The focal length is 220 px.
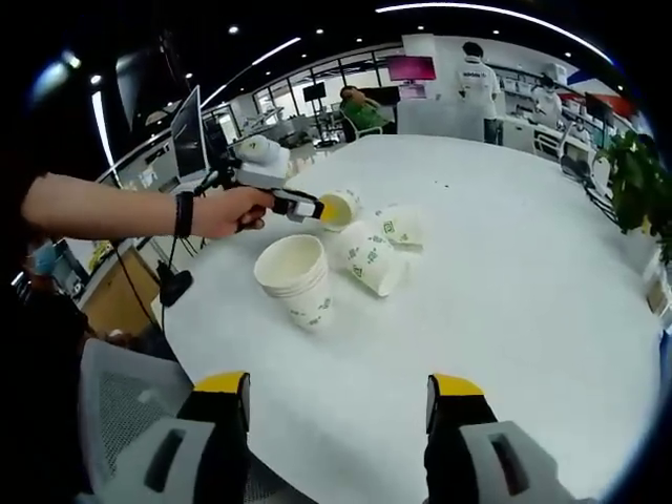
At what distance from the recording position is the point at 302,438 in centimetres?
17.1

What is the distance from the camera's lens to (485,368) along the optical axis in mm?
176

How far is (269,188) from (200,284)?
0.260 metres

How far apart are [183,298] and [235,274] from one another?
0.141 m

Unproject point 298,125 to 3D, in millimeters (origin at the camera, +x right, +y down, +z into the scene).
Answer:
(-886, -3314, 4329)

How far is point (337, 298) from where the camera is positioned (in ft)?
0.969

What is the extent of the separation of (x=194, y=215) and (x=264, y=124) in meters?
5.098

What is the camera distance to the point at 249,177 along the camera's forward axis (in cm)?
27.6

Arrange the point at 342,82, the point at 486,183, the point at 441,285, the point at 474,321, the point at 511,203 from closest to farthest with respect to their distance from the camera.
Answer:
the point at 474,321 < the point at 441,285 < the point at 511,203 < the point at 486,183 < the point at 342,82

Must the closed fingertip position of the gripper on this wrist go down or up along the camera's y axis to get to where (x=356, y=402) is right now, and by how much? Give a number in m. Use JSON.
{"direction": "down", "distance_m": 0.081}

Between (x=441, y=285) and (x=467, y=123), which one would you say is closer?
(x=441, y=285)

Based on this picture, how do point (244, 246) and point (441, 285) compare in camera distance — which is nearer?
point (441, 285)

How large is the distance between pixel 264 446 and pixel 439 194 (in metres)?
0.536

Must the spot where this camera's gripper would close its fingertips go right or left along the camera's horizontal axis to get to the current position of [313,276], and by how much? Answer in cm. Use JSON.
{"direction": "left", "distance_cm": 3.2}

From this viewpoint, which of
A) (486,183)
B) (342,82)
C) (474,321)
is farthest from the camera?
(342,82)

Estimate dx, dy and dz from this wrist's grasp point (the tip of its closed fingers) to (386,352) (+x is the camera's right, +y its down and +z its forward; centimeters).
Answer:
(4.4, 3.8, 9.7)

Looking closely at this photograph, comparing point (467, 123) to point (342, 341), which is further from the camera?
point (467, 123)

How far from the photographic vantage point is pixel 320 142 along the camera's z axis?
4178mm

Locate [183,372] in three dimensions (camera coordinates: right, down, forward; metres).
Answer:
(-0.246, 0.169, 0.261)

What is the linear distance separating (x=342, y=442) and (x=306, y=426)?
42 millimetres

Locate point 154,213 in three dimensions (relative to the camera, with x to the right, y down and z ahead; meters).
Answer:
(-0.220, -0.065, 0.194)

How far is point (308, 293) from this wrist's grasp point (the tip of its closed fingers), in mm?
93

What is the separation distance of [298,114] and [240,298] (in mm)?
5654

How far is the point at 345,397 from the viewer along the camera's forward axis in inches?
7.78

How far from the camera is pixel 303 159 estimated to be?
3555 mm

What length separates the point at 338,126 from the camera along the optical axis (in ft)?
13.123

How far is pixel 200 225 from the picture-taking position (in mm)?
248
